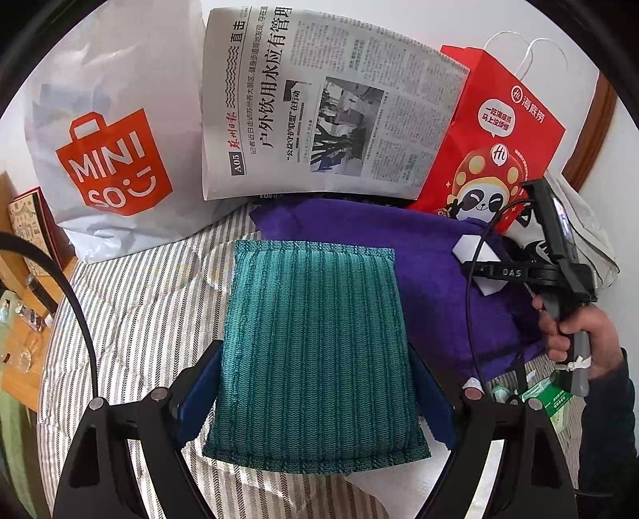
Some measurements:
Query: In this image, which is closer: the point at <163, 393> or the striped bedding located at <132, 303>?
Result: The point at <163, 393> is in front.
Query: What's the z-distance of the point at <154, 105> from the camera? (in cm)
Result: 10 cm from the camera.
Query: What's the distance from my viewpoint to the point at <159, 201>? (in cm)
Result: Around 17 cm.
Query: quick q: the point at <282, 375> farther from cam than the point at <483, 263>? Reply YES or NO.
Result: NO
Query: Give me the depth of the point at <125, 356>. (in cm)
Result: 15 cm or so.
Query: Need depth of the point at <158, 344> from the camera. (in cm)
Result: 17 cm from the camera.
